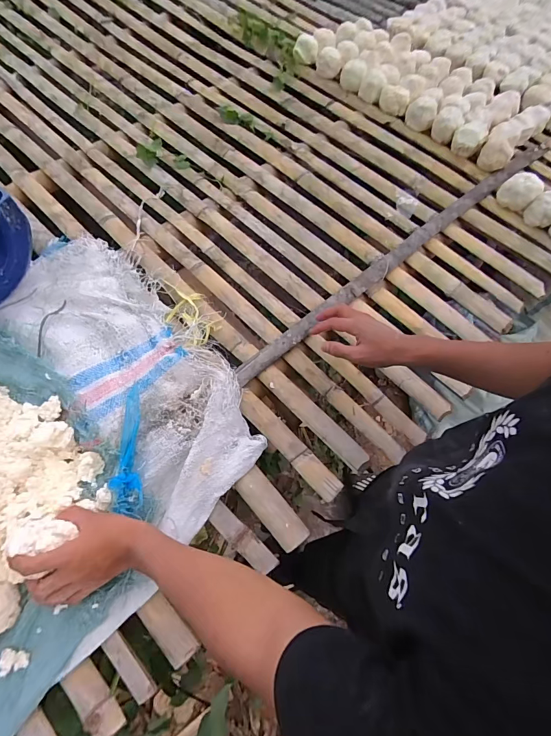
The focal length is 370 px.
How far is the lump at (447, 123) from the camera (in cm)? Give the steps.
Edges: (458, 107), (434, 141)
Physical size ≈ 10.7 cm
Size in pixels = √((458 − 434)² + (141 − 107)²) = 42 px
Distance from the camera = focal length × physical size / size in pixels = 370 × 10.7 / 42 = 94.3 cm
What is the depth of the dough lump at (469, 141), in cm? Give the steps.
Edges: (481, 120), (457, 155)
Physical size ≈ 10.6 cm
Size in pixels = √((481 − 457)² + (155 − 120)²) = 42 px
Distance from the camera = focal length × physical size / size in pixels = 370 × 10.6 / 42 = 93.4 cm
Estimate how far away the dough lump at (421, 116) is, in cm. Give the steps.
Edges: (422, 95), (422, 132)
Physical size ≈ 9.6 cm
Size in pixels = 132 − 95 = 37 px
Distance from the camera = focal length × physical size / size in pixels = 370 × 9.6 / 37 = 96.0 cm
